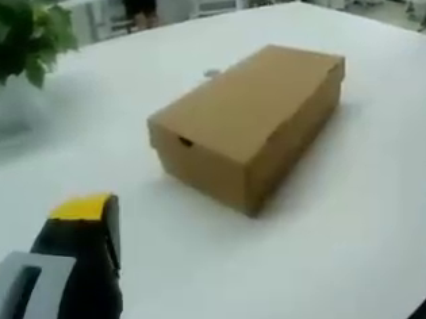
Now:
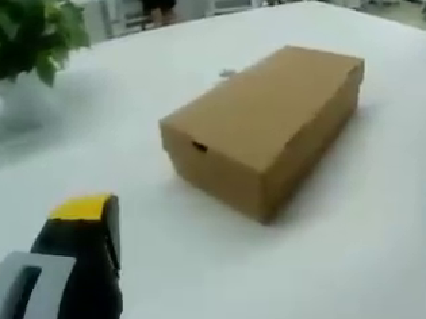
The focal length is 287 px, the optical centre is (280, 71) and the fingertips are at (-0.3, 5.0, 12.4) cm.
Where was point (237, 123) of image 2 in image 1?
[221, 119]
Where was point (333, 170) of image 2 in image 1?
[316, 165]
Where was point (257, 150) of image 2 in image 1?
[241, 144]
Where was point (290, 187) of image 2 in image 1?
[273, 180]
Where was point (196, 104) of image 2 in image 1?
[182, 103]
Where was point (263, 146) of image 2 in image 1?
[246, 140]
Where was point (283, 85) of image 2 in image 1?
[265, 83]
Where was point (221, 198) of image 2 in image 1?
[208, 192]
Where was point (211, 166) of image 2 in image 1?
[197, 162]
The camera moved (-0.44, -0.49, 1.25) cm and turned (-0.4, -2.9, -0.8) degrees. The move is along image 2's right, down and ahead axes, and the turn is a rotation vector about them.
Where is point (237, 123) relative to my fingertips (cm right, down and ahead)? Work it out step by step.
Same point in image 1: (221, 119)
Lens distortion: small
Without the rotation = (221, 119) rotated by (0.4, 2.9, 0.8) degrees = (235, 116)
Disparity in y = 116 - 123 = -7 px, too small to triangulate
Estimated depth ≈ 31.2 cm
Right of the camera = (x - centre x) × depth / focal length = (237 - 280) × 31.2 / 287 = -4.7 cm
Down from the camera = (y - centre y) × depth / focal length = (123 - 71) × 31.2 / 287 = 5.7 cm
From the fingertips = (right, down, depth) - fingertips = (-4.7, 5.7, 31.2) - (-0.3, 5.0, 12.4) = (-4.4, 0.7, 18.8) cm
Is that point where the fingertips would close? no
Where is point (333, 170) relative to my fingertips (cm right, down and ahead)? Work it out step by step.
Same point in image 1: (316, 165)
Lens distortion: small
Without the rotation = (316, 165) rotated by (0.4, 2.9, 0.8) degrees = (329, 164)
Disparity in y = 164 - 170 = -6 px, too small to triangulate
Estimated depth ≈ 35.9 cm
Right of the camera ≈ 7.1 cm
Down from the camera ≈ 13.3 cm
From the fingertips = (right, down, depth) - fingertips = (7.1, 13.3, 35.9) - (-0.3, 5.0, 12.4) = (7.4, 8.3, 23.5) cm
Is that point where the fingertips would close? no
